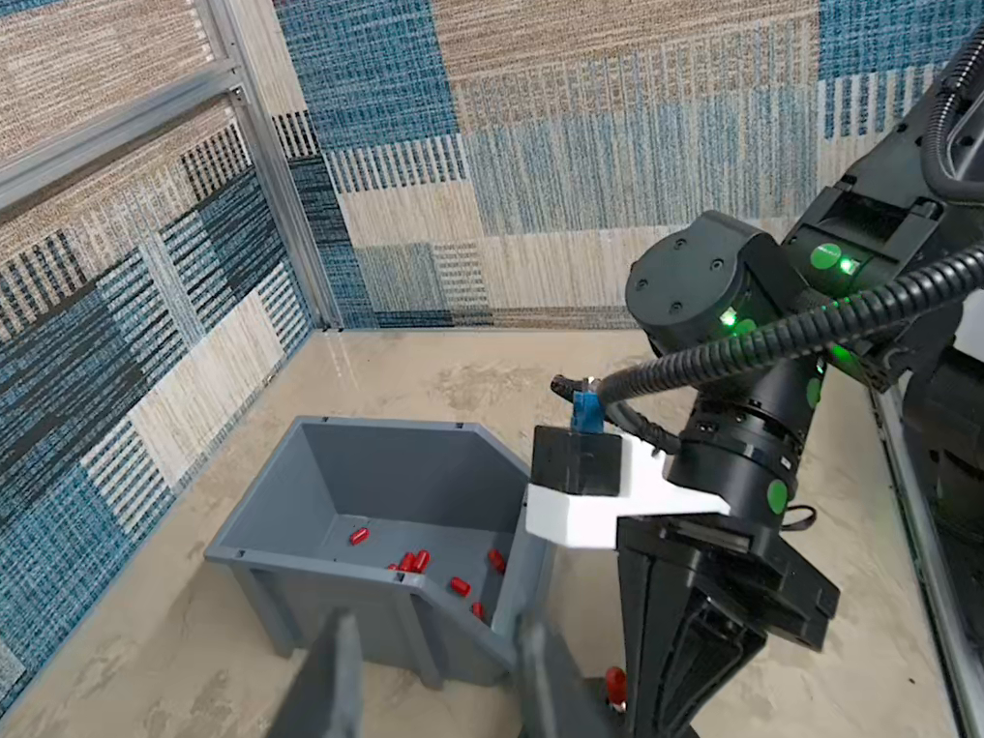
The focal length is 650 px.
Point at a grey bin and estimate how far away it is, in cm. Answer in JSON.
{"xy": [411, 481], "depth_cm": 61.3}
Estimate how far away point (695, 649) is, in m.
0.308
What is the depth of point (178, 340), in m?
0.802
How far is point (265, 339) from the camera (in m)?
0.941
